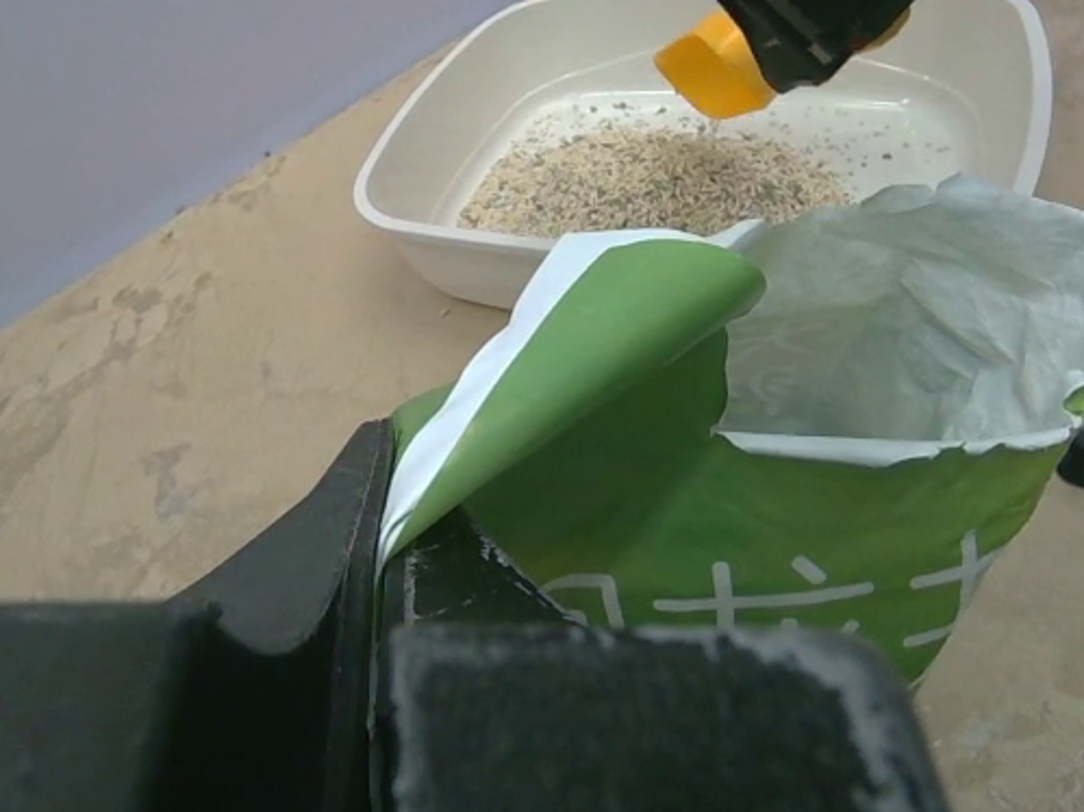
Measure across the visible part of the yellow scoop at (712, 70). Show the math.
True size ~ 5.0 cm
Endpoints: (689, 36), (742, 112)
Apparent size = sqrt((742 - 689)**2 + (112 - 36)**2) = 93 px
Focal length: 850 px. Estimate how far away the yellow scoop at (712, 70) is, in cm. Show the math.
Depth = focal length * true size / apparent size = 850 * 5.0 / 93 = 45.7 cm
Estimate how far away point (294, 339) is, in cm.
55.9
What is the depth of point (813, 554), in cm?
15.8
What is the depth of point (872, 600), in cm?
16.1
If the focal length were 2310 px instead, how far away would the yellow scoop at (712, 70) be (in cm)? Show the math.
Depth = focal length * true size / apparent size = 2310 * 5.0 / 93 = 124.2 cm
